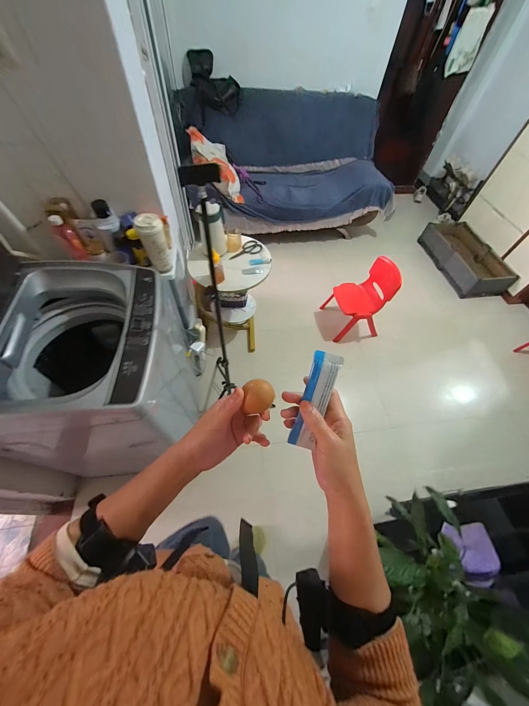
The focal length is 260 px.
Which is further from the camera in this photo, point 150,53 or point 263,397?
point 150,53

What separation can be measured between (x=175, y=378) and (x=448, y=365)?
5.783ft

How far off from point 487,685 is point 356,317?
1517 millimetres

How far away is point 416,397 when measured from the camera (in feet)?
5.751

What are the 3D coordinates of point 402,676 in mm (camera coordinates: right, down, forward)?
(145, 338, 271)

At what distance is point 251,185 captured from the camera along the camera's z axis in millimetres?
2169

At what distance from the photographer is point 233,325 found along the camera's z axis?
177.7 centimetres

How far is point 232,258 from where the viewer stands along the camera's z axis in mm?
1390

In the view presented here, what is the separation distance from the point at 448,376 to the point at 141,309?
6.277 feet

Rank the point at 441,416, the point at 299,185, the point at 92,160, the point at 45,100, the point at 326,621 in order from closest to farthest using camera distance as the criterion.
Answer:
the point at 326,621 → the point at 45,100 → the point at 92,160 → the point at 441,416 → the point at 299,185

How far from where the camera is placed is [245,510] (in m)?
1.253

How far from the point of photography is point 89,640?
194 mm

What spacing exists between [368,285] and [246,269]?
92.9cm

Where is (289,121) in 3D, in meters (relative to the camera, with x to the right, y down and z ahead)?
(0.212, -1.920, 2.153)

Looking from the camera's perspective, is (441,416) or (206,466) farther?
(441,416)

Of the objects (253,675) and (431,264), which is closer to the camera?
(253,675)

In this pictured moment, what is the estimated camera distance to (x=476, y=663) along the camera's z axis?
542 mm

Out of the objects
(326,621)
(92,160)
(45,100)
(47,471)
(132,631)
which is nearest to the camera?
(132,631)

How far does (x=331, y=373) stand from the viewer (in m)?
0.327

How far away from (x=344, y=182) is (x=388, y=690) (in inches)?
102.84

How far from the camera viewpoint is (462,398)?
5.585 ft

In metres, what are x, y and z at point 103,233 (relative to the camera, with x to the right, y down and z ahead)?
(-0.574, -0.427, 0.923)

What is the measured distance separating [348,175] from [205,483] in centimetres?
244.9
